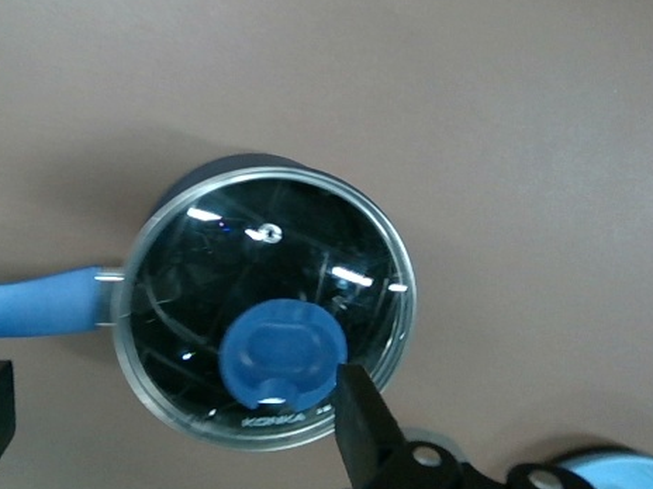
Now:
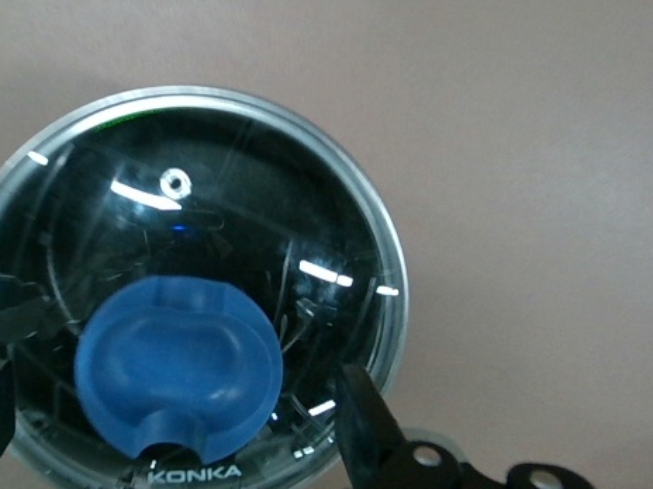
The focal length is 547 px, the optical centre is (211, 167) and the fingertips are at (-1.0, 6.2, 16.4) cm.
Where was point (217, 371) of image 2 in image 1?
[305, 356]
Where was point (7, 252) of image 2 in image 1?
[155, 277]
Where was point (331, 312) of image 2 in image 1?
[357, 307]
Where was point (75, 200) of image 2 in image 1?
[197, 244]
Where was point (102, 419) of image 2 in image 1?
[234, 386]
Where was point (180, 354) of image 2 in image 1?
[282, 346]
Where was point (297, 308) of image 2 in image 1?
[333, 303]
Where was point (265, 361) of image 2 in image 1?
[334, 350]
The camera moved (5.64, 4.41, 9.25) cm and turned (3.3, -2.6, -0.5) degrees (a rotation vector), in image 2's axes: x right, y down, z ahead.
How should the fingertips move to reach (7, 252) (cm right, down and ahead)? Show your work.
In image 1: (155, 277)
Lens distortion: small
Corrected for the turn = (155, 277) rotated by (-3.3, 2.6, 0.5) degrees = (178, 309)
Shift in x = 178 - 7 = 171 px
Pixels from centre = 178 - 211 = -33 px
Depth = (focal length × move right - pixels from centre × move ahead) / shift = (547 × 5.64 - (-33) × 9.25) / 171 = (3085.08 - (-305.25)) / 171 = 3390.33 / 171 = 19.8 cm
Right of the camera = (x - centre x) × depth / focal length = (7 - 211) × 19.8 / 547 = -7.4 cm
Down from the camera = (y - centre y) × depth / focal length = (252 - 167) × 19.8 / 547 = 3.1 cm
Offset = (right, down, depth) - fingertips = (-7.4, 3.1, 19.8) - (-1.0, 6.2, 16.4) = (-6.4, -3.1, 3.4) cm
Between the fingers? no
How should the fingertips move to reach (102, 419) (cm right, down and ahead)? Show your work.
In image 1: (234, 386)
Lens distortion: small
Corrected for the turn = (234, 386) rotated by (-3.3, 2.6, 0.5) degrees = (258, 424)
Shift in x = 258 - 102 = 156 px
Pixels from centre = 258 - 211 = 47 px
Depth = (focal length × move right - pixels from centre × move ahead) / shift = (547 × 5.64 - 47 × 9.25) / 156 = (3085.08 - 434.75) / 156 = 2650.33 / 156 = 17.0 cm
Right of the camera = (x - centre x) × depth / focal length = (102 - 211) × 17.0 / 547 = -3.4 cm
Down from the camera = (y - centre y) × depth / focal length = (419 - 167) × 17.0 / 547 = 7.8 cm
Offset = (right, down, depth) - fingertips = (-3.4, 7.8, 17.0) - (-1.0, 6.2, 16.4) = (-2.4, 1.6, 0.6) cm
Between the fingers? maybe
